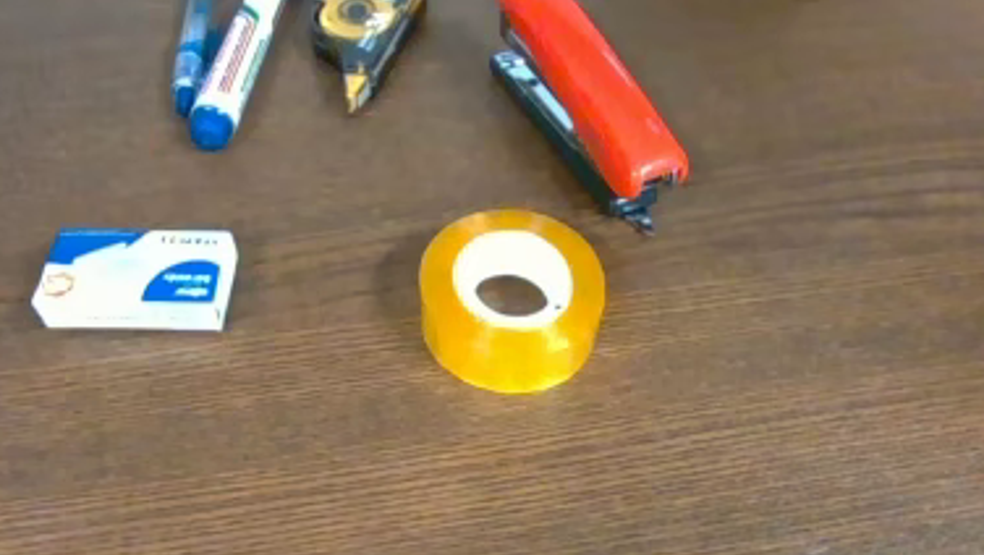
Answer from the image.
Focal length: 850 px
Between the roll at 511,352 and the marker at 226,92, the one closer to the camera is the roll.
